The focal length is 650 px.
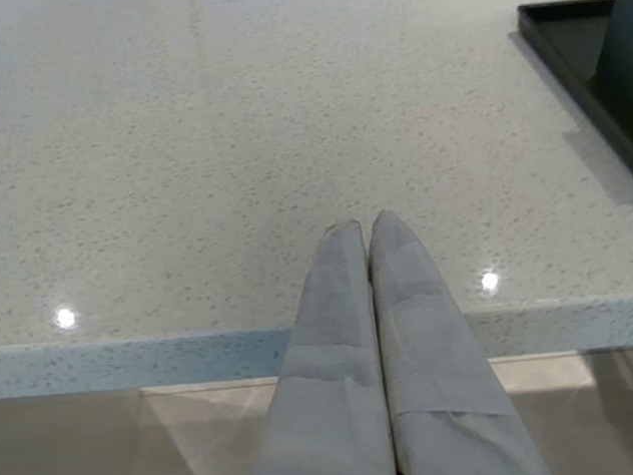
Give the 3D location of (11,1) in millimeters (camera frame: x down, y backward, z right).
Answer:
(-230, -643, -299)

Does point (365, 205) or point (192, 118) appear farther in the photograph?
point (192, 118)

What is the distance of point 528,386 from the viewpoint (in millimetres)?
1281

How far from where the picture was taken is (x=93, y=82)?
50.8cm

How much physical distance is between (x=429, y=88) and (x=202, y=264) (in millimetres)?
232

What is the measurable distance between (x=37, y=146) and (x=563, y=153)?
1.133ft

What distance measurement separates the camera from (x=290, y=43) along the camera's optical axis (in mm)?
548

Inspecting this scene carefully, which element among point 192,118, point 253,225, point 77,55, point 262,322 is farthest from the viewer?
point 77,55

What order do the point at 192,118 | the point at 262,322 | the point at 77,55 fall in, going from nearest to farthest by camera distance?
1. the point at 262,322
2. the point at 192,118
3. the point at 77,55

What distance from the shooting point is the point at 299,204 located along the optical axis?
1.259 feet

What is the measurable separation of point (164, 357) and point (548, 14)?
0.43 metres

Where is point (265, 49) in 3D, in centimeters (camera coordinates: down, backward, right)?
(-15.2, -54.0, -4.2)

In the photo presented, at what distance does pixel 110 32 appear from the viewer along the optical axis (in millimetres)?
578

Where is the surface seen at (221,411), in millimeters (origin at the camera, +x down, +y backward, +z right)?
(350, -1283, -191)

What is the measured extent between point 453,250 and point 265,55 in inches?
10.44

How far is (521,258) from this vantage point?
0.34 meters

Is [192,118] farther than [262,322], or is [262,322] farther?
[192,118]

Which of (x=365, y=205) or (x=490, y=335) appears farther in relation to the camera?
(x=365, y=205)

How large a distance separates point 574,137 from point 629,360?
3.439ft

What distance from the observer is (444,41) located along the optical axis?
53.9cm

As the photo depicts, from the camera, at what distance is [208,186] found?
15.75 inches

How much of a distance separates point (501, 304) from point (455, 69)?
0.807 ft

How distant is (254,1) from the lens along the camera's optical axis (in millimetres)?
615
